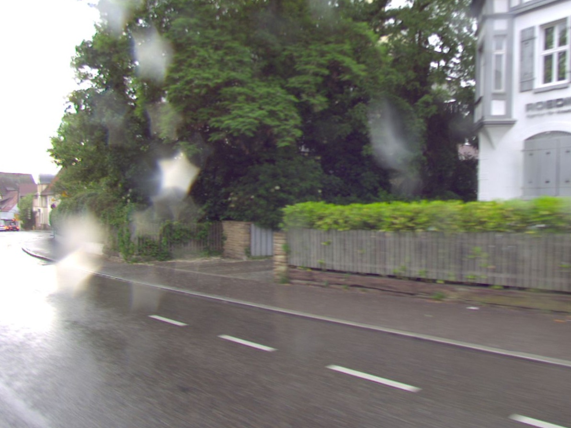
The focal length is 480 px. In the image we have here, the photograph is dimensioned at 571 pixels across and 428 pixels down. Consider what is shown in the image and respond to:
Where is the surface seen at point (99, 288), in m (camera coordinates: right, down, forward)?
(-6.89, 2.72, 19.02)

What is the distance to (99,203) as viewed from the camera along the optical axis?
19.2m

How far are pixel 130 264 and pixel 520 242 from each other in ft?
41.6

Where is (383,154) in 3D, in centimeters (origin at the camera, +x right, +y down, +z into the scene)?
(409, -242, 1959)

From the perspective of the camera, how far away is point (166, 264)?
15.6 metres

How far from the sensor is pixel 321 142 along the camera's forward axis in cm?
2007

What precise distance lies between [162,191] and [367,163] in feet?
26.1

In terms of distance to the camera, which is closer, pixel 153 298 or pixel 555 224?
pixel 555 224

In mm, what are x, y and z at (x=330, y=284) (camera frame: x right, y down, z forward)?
(917, 1365, 9512)

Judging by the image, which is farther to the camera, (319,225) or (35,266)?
(35,266)

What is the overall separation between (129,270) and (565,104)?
13.9 metres

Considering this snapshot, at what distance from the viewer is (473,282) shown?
731cm

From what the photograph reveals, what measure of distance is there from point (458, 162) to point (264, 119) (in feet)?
43.1

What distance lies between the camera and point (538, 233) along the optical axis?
23.0ft

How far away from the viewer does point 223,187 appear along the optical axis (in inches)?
707

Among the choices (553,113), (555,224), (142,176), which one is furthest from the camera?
(142,176)

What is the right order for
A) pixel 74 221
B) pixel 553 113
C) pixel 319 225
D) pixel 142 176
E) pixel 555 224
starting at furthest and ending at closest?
pixel 74 221 → pixel 142 176 → pixel 553 113 → pixel 319 225 → pixel 555 224

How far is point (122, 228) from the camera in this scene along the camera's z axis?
17387 millimetres

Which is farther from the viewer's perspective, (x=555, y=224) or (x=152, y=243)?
(x=152, y=243)

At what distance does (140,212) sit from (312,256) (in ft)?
33.6

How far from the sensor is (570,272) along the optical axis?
6.18 metres

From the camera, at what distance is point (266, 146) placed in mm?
17967

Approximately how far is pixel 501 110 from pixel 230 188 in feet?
31.3
